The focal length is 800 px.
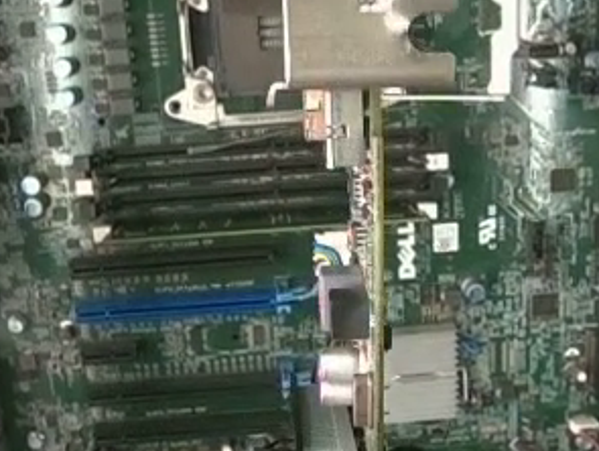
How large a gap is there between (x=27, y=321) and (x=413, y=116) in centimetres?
19.7

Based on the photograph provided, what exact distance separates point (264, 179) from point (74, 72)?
0.09 m

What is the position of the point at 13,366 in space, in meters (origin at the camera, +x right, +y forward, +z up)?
(-0.133, 0.369, -0.066)

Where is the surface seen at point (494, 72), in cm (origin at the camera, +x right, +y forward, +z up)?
(7.3, 30.2, 5.8)

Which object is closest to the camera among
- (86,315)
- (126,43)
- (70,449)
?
(126,43)

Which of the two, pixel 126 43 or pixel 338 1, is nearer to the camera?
pixel 338 1

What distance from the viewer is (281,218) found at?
353mm

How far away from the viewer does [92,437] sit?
14.87 inches

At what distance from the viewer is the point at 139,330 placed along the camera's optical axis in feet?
1.20

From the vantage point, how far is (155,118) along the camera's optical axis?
0.34 m

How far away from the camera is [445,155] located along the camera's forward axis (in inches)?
13.27

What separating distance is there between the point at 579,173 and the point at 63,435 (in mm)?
269

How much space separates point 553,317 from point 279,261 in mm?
132

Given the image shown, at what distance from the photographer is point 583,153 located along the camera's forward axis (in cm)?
35.8

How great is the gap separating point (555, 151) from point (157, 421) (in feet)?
0.73

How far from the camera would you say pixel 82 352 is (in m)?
0.36

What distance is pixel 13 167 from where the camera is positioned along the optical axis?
348 mm

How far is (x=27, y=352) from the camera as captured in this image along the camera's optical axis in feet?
1.21

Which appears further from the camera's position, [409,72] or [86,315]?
[86,315]

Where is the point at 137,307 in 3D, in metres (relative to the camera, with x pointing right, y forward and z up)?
(-0.073, 0.360, -0.037)

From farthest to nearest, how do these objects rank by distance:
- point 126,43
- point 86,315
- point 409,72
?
point 86,315, point 126,43, point 409,72

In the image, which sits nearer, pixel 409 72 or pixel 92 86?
pixel 409 72

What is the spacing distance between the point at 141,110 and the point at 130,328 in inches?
3.91
